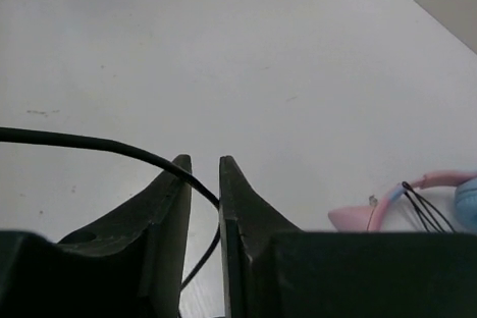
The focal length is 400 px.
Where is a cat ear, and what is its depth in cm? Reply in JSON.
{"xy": [352, 218], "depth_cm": 41.9}
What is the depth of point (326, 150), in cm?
48.9
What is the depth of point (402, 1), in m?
0.682
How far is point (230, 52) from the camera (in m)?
0.588
